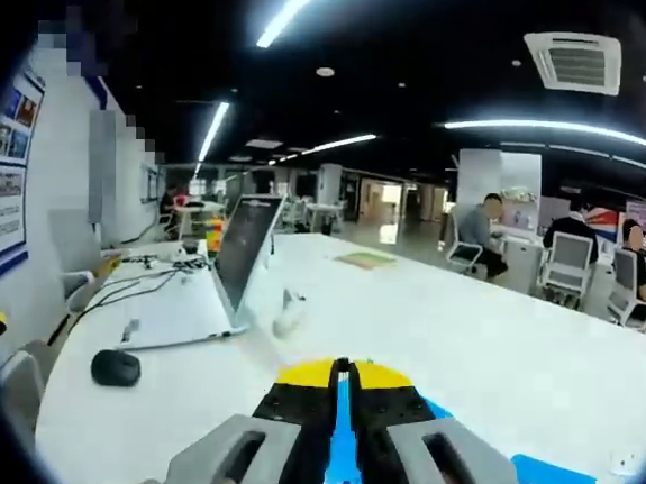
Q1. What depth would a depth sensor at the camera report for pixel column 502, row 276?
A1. Roughly 2.16 meters.

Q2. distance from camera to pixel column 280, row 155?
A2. Depth: 4.95 meters.

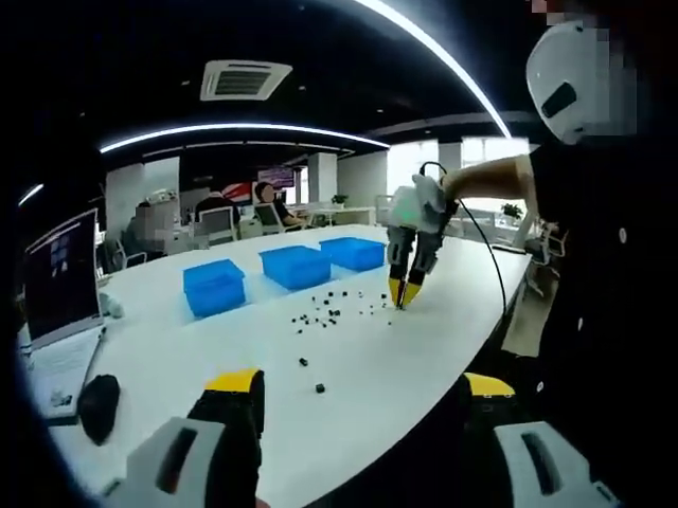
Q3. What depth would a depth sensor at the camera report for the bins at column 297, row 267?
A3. Roughly 0.43 meters.

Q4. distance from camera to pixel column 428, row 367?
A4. Depth: 0.22 meters.

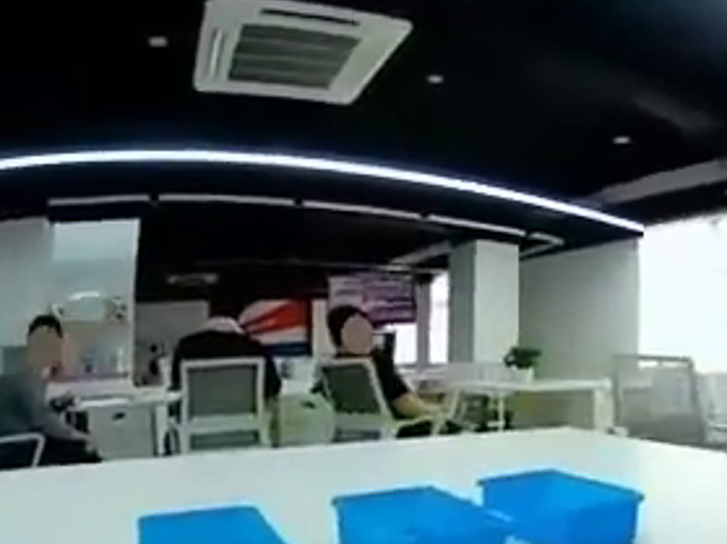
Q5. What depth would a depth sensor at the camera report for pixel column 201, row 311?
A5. Roughly 5.26 meters.

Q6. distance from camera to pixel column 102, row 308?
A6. Depth: 3.84 meters.

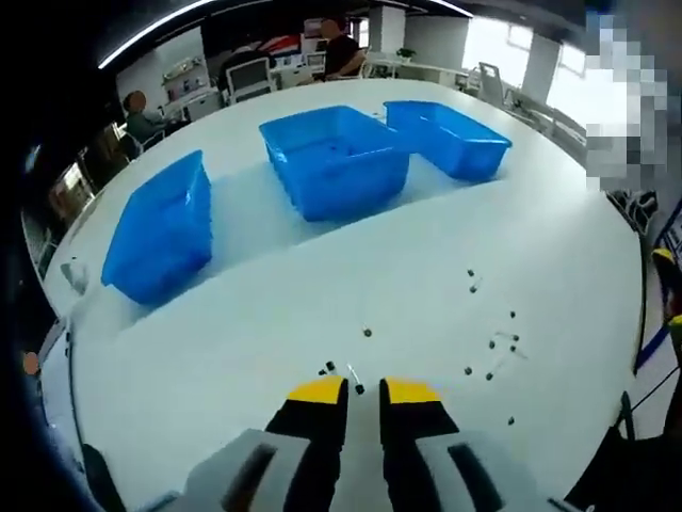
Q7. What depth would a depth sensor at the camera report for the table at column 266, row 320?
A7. Roughly 0.14 meters.

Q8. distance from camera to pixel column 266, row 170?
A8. Depth: 0.25 meters.

